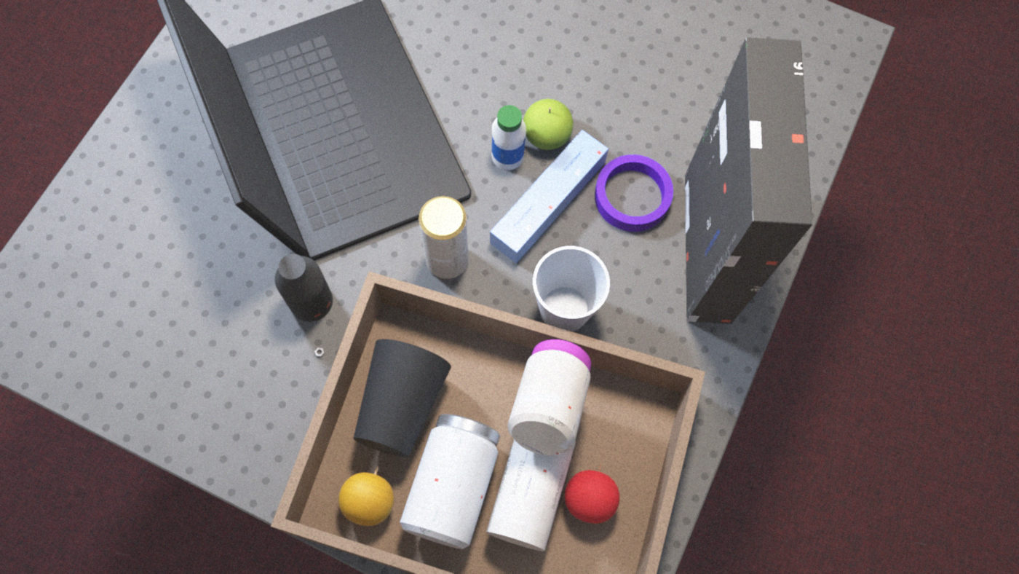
Operator: From the camera, how far is the bottle seen at x=303, y=288?
Robot: The camera is 105.0 cm from the bottle seen at x=303, y=288.
Operator: Camera distance of the cup seen at x=398, y=395?
Robot: Depth: 101.8 cm.
Operator: How much distance separates the camera from the can seen at x=445, y=237?
Robot: Roughly 103.4 cm.
Operator: Which is closer: the point at x=996, y=46, the point at x=340, y=232?
Robot: That's the point at x=340, y=232.
Operator: How much distance separates the camera from the point at x=337, y=468?
Robot: I'd estimate 107.4 cm.
Operator: Q: distance between the cup seen at x=398, y=395 and the can seen at x=445, y=237?
Robot: About 18.2 cm, straight-line.
Operator: Along the viewing direction, how far away is the point at x=412, y=250?
Robot: It's about 117.0 cm away.
Operator: Tell me how far into the scene the point at x=341, y=190 sits, measured from the camera.
Robot: Looks like 118.2 cm.
